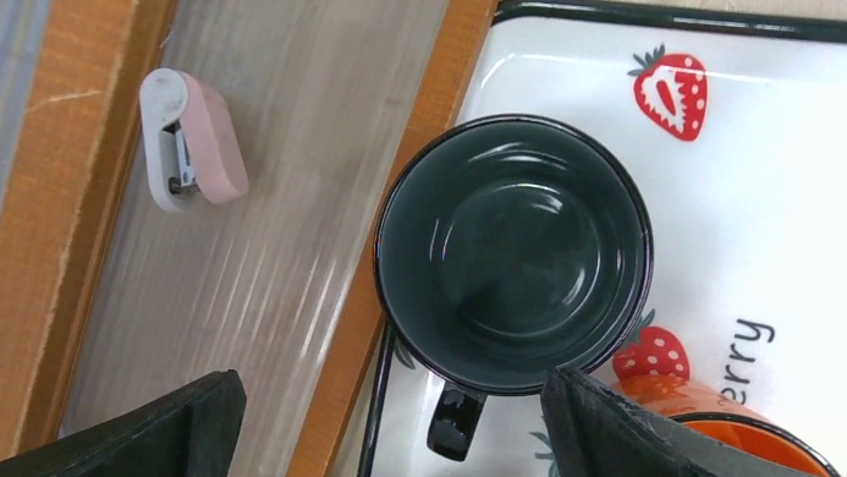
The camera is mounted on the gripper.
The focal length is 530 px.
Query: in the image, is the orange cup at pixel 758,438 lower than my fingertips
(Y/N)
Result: Y
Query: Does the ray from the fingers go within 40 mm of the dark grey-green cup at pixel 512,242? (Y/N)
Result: N
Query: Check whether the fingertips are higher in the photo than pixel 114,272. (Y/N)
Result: N
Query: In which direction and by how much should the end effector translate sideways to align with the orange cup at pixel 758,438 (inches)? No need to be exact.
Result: 4 in to the right
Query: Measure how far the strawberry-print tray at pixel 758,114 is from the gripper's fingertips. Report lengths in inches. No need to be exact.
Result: 8 in
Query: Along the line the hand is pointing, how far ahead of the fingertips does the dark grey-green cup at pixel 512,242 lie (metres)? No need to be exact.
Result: 0.11 m
